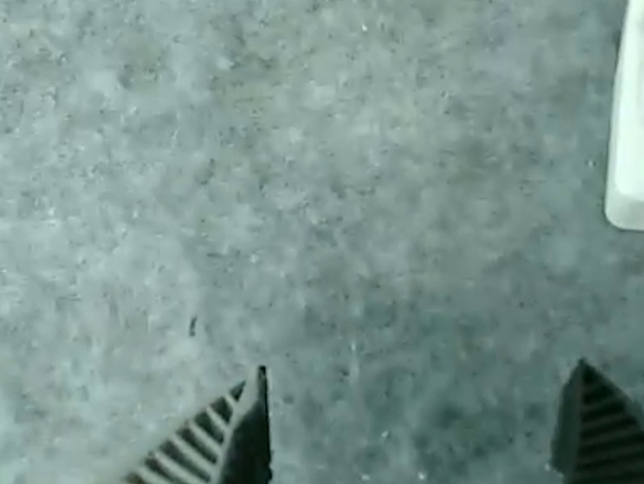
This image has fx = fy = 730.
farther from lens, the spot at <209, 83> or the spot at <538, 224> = the spot at <209, 83>
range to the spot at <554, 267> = 146 mm
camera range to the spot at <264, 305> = 163 mm
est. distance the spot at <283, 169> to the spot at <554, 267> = 64 mm
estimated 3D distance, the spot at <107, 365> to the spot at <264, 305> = 40 mm
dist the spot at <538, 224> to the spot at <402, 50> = 51 mm
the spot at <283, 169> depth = 170 mm
